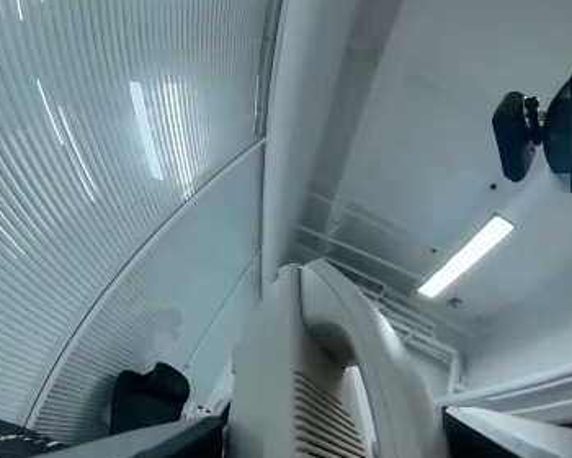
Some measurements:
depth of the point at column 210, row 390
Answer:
214.1 cm
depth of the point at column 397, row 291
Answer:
293.3 cm
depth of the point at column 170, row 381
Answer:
103.9 cm
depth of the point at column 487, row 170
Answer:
173.6 cm
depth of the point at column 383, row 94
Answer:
183.0 cm
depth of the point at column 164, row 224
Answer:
97.9 cm
